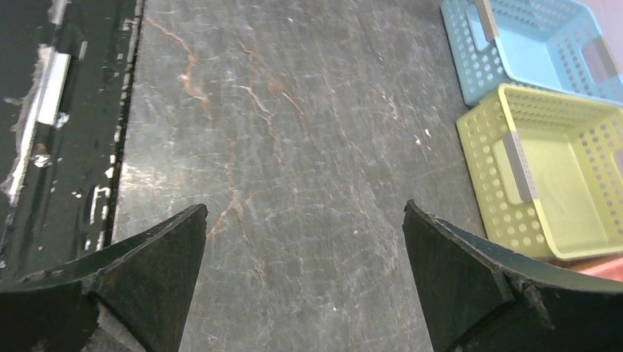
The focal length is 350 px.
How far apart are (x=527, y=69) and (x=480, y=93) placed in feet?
0.690

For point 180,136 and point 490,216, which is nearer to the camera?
point 180,136

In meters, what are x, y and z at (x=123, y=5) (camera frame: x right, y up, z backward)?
(-0.186, 0.169, -0.336)

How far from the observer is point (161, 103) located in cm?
32.1

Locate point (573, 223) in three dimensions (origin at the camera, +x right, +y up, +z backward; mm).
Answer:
(395, -71, -520)

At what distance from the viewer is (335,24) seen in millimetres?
452

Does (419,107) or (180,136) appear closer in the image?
(180,136)

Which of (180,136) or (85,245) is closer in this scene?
(85,245)

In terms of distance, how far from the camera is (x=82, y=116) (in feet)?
0.946

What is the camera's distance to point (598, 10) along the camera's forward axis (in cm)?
62.5

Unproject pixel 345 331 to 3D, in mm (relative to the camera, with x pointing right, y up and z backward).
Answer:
(32, -145, -323)

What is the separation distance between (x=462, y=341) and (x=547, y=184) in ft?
1.763

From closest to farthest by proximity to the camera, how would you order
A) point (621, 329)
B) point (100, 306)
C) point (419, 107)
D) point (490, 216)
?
point (621, 329)
point (100, 306)
point (490, 216)
point (419, 107)

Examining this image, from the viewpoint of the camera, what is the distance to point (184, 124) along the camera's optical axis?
323mm

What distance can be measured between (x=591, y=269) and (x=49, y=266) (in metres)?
0.504

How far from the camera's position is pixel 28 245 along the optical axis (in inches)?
9.63

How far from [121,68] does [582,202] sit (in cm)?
66.3

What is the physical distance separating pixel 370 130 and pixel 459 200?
14.8 centimetres

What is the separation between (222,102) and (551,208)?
0.489 metres

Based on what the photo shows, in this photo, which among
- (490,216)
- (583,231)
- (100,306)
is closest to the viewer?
(100,306)

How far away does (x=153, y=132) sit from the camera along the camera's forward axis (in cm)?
30.9

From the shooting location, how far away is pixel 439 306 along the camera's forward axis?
0.357 feet

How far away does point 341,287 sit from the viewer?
336mm
